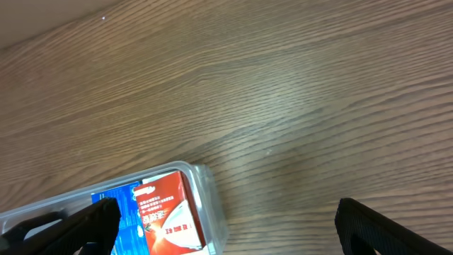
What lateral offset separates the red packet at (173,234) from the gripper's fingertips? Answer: left 5.7cm
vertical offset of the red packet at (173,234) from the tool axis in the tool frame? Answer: down 14.3cm
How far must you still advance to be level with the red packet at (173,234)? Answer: about 11.0cm
